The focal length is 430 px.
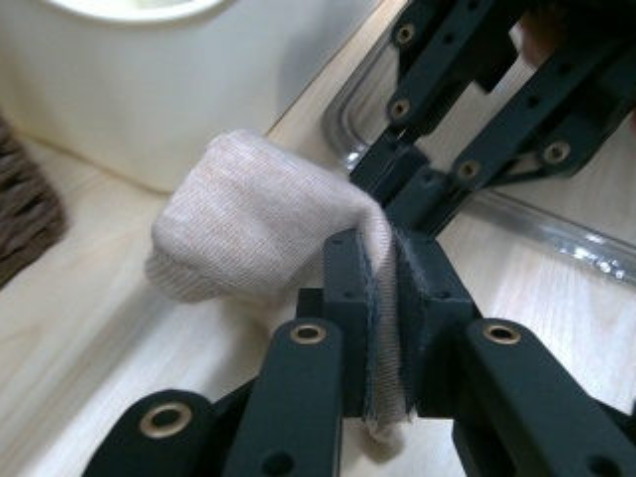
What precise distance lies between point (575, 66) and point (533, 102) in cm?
1.2

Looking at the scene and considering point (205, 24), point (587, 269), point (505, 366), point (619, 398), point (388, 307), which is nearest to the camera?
point (505, 366)

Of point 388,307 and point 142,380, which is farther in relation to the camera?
point 142,380

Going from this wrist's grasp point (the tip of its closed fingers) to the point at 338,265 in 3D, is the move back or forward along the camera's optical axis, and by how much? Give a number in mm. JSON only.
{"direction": "back", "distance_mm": 31}

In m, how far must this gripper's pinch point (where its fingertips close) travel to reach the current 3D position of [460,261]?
0.064

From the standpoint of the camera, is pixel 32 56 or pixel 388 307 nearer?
pixel 388 307

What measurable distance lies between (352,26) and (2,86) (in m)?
0.163

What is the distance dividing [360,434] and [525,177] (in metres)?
0.088

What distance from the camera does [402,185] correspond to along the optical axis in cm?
12.6

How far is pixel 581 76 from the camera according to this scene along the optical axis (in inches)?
3.97

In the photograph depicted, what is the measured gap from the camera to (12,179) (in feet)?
0.432

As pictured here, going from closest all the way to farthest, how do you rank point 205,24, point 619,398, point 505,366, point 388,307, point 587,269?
1. point 505,366
2. point 388,307
3. point 205,24
4. point 619,398
5. point 587,269

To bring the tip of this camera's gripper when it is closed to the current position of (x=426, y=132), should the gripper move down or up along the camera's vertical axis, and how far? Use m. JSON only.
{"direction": "up", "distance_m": 0.042}

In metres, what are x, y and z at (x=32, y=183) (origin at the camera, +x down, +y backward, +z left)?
(-0.017, -0.138, 0.088)

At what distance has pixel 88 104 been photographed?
0.139 meters

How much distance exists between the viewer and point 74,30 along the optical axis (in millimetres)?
112

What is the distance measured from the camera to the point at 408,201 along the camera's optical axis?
118 mm

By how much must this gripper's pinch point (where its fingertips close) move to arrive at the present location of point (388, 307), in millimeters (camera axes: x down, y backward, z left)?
(6, 26, 1)

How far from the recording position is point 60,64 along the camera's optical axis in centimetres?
12.7

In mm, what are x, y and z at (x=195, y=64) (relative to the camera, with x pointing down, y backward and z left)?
(-50, -125, 35)

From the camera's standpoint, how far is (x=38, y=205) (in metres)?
0.144

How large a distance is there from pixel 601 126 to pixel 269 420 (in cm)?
10.1

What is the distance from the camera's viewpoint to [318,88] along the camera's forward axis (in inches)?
8.43

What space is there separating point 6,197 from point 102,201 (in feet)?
0.120

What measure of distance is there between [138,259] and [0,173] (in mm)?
47

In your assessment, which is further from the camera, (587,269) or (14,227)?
(587,269)

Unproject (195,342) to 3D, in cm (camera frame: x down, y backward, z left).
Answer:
(3.4, -14.1, 3.9)
